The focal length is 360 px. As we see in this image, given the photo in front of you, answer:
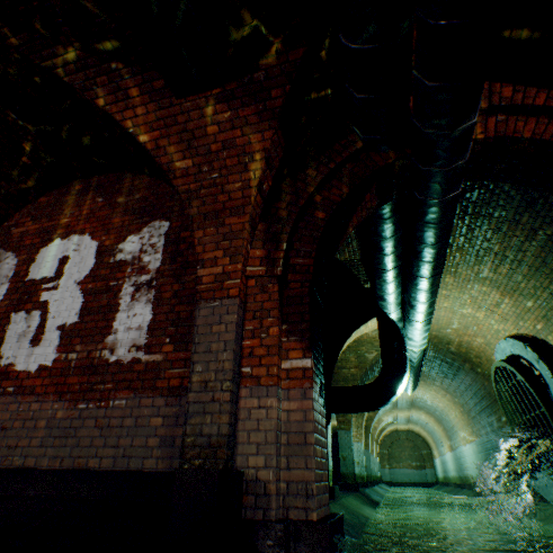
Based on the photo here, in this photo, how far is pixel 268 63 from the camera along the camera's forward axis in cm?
369

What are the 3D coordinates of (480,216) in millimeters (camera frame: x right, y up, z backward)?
(3347, 971, -5988)

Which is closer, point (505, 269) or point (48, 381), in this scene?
point (48, 381)

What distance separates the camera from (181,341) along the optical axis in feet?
12.4

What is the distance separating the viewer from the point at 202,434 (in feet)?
9.99

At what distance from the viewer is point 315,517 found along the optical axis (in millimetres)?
2724

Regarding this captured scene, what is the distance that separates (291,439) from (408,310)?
17.4 ft

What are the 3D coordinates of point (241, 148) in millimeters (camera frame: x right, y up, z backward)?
(-379, 1388, -3971)

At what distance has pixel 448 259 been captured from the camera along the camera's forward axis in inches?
288

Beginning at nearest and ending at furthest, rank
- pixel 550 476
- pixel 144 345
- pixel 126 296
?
pixel 144 345, pixel 126 296, pixel 550 476

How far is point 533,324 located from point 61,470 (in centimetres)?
821

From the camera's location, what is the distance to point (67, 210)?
17.9 ft

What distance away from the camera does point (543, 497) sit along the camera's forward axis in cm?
808

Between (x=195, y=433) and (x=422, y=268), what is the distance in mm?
4405

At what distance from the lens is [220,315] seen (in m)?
3.54

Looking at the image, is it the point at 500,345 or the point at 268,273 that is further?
the point at 500,345

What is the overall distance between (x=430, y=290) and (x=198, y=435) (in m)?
4.99

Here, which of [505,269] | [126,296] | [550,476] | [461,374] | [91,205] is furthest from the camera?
[461,374]

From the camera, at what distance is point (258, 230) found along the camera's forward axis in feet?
13.2

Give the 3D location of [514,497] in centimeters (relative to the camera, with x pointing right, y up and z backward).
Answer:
(659, -613, -981)

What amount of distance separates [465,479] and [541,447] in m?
12.5

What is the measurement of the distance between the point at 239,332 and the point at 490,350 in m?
8.72

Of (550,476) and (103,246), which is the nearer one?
(103,246)
